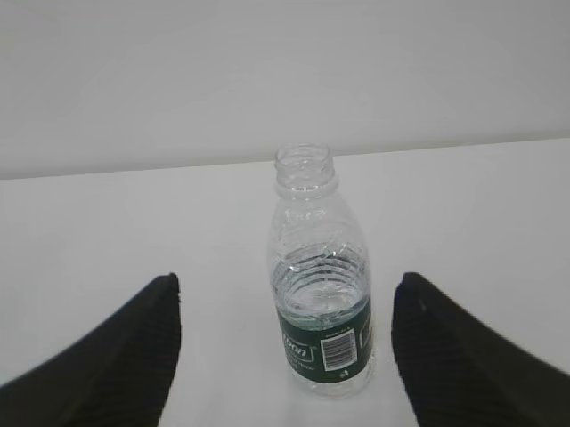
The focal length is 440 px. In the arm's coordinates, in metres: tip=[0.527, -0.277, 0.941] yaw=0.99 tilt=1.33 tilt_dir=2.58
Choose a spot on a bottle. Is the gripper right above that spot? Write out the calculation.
Bottle: at (321, 307)
Where the gripper would land: below the image
Gap right in the image ≈ 0.013 m
Gap up in the image ≈ 0.071 m
Image right, in the arm's axes = (cos(yaw), sin(yaw)) = (cos(0.99), sin(0.99)) = (0.549, 0.836)
Image up, in the arm's axes = (-sin(yaw), cos(yaw)) = (-0.836, 0.549)
Move = gap right * image right + gap up * image up = 0.013 * (0.549, 0.836) + 0.071 * (-0.836, 0.549) = (-0.052, 0.050) m
Goal = tip + move = (0.527, -0.277) + (-0.052, 0.050) = (0.475, -0.227) m
Length of the move = sqrt((-0.052)^2 + 0.050^2) = 0.072 m
Lined up (within 0.02 m)? 0.072 >= 0.02, so no
